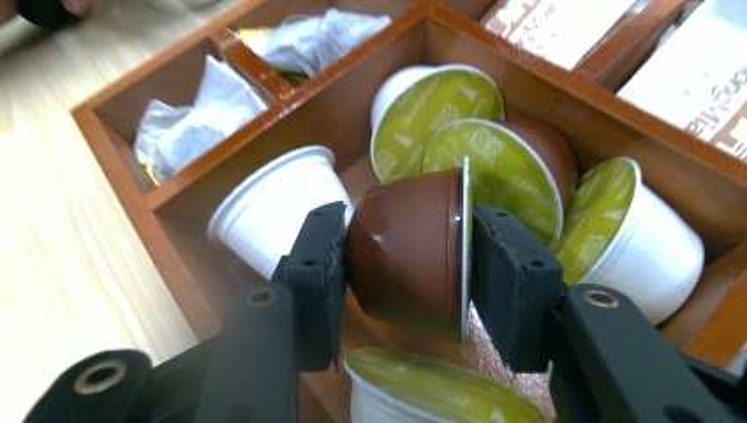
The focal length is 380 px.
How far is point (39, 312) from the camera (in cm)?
16.7
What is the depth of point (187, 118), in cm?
15.9
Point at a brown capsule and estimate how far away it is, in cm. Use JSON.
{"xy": [409, 252], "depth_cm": 8.6}
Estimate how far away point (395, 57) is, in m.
0.148
